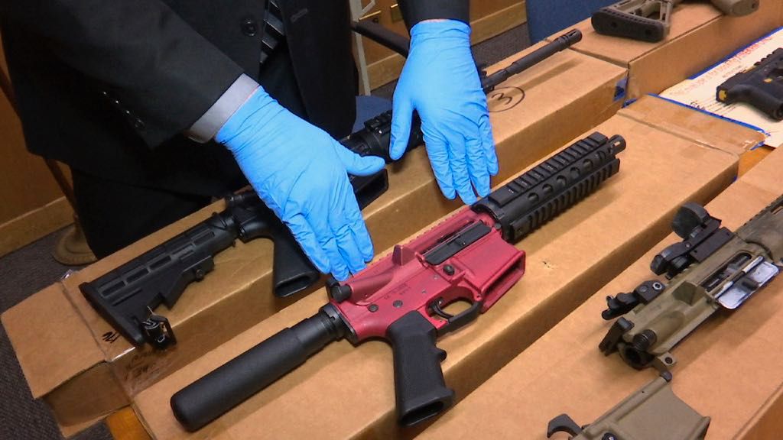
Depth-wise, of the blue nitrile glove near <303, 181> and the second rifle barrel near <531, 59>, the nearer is the blue nitrile glove.
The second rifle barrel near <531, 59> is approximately 0.017 m in width.
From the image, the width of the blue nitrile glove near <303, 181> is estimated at 0.106 m.
